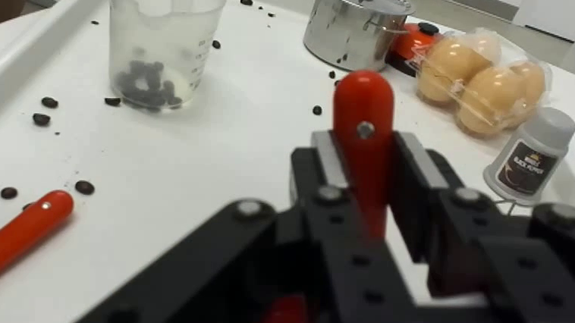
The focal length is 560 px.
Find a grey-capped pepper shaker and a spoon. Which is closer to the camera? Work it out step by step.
Grey-capped pepper shaker: at (533, 159), depth ≈ 40.9 cm
Spoon: at (363, 139), depth ≈ 16.2 cm
Comparison: 16.2 < 40.9
Closer to the camera: spoon
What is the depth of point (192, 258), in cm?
10.4
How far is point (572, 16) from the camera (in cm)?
292.9
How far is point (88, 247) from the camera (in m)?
0.290
